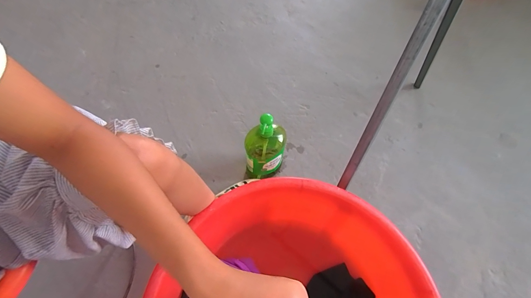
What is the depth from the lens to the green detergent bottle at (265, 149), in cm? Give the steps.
Edge pixels: (265, 113), (265, 177)
True size across the line of sight ≈ 18.2 cm
Apparent size = 177 - 113 = 64 px
Focal length ≈ 260 px
Depth = focal length · true size / apparent size = 260 · 18.2 / 64 = 73.9 cm
